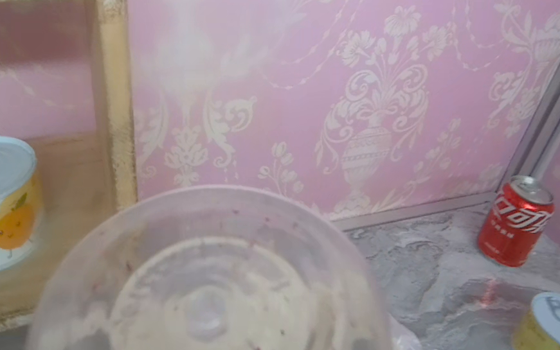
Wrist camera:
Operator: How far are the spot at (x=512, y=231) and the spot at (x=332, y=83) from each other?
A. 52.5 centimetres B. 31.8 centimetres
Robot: B. 31.8 centimetres
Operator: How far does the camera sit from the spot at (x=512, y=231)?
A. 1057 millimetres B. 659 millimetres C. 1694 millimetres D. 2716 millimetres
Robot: B. 659 millimetres
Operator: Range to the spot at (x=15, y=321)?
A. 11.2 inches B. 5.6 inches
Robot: A. 11.2 inches
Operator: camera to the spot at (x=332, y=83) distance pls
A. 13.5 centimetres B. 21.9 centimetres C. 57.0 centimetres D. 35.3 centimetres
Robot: C. 57.0 centimetres
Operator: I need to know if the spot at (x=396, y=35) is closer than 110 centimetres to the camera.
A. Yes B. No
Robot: A. Yes
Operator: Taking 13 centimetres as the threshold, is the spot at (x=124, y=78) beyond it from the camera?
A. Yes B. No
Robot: A. Yes
